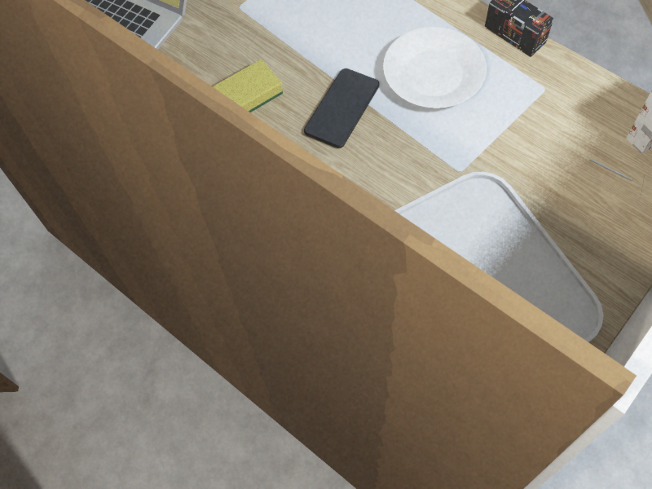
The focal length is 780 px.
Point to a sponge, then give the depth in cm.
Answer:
(252, 86), 129.5 cm

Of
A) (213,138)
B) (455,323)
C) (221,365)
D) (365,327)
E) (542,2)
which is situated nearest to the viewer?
(455,323)

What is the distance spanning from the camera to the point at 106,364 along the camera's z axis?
2095mm

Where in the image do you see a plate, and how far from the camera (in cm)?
(434, 67), 133.1 cm

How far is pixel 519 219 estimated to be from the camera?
1.19 metres

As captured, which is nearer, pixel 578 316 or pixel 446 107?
pixel 578 316

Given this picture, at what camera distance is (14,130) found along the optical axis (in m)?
1.48

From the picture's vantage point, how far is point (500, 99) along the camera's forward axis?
4.265 feet

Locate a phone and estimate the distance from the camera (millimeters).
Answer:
(341,107), 1294 millimeters

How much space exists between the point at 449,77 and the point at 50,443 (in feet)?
4.55

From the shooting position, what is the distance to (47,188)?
67.69 inches

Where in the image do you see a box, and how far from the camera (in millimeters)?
(519, 24), 1301 millimeters

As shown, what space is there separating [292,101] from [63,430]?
1182 millimetres

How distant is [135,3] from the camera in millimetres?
1411

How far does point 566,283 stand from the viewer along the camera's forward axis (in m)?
1.14

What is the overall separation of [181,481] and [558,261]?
1.20 meters

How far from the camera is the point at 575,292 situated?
1.14 meters

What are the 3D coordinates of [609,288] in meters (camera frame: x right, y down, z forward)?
(0.412, 0.065, 1.141)

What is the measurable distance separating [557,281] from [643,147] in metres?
0.27

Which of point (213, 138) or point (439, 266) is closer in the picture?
point (439, 266)

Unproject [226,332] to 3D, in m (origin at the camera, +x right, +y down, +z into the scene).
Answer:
(-0.197, 0.174, 1.548)
